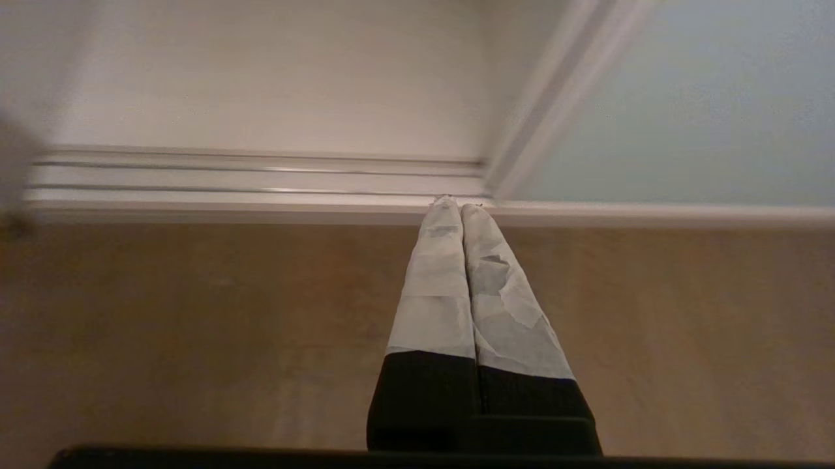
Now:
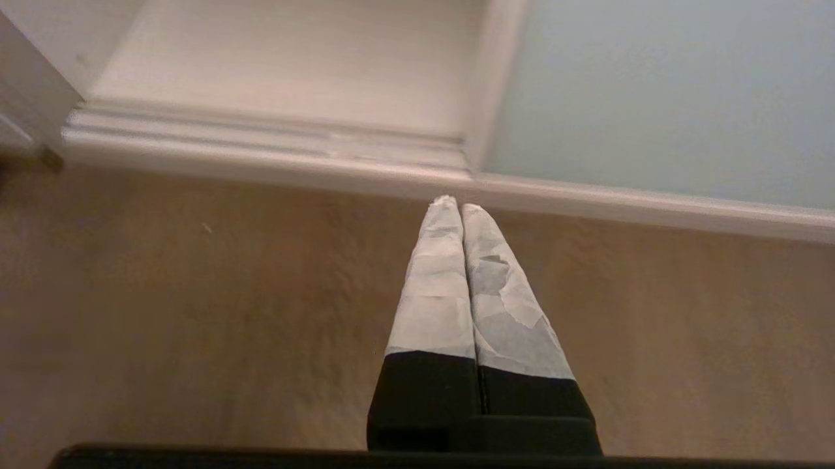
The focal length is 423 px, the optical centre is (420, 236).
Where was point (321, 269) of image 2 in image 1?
[352, 313]
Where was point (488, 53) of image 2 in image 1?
[537, 114]
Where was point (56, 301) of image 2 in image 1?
[67, 388]
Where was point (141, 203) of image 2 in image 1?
[140, 262]
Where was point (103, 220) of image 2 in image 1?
[99, 287]
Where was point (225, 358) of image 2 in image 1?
[273, 421]
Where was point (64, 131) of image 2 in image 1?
[30, 193]
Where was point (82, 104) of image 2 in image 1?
[45, 157]
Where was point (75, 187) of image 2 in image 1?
[55, 251]
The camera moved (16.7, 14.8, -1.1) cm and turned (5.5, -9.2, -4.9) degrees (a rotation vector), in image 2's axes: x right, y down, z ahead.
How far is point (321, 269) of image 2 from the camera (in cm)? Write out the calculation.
In image 1: (352, 313)
Lens distortion: small
With the camera's turn undone = (352, 313) rotated by (-5.5, 9.2, 4.9) degrees = (412, 351)
Parallax in x = 412 - 321 = 91 px
Pixels from centre = 412 - 420 = -8 px
Depth = (focal length * move right - pixels from centre * move ahead) / parallax = (423 * 16.7 - (-8) * (-1.1)) / 91 = (7064.1 - 8.8) / 91 = 7055.3 / 91 = 77.5 cm
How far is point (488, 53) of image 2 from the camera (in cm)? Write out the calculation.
In image 1: (537, 114)
Lens distortion: small
With the camera's turn undone = (537, 114) rotated by (-5.5, 9.2, 4.9) degrees = (619, 165)
Parallax in x = 619 - 488 = 131 px
Pixels from centre = 619 - 420 = 199 px
Depth = (focal length * move right - pixels from centre * move ahead) / parallax = (423 * 16.7 - 199 * (-1.1)) / 131 = (7064.1 - (-218.9)) / 131 = 7283 / 131 = 55.6 cm
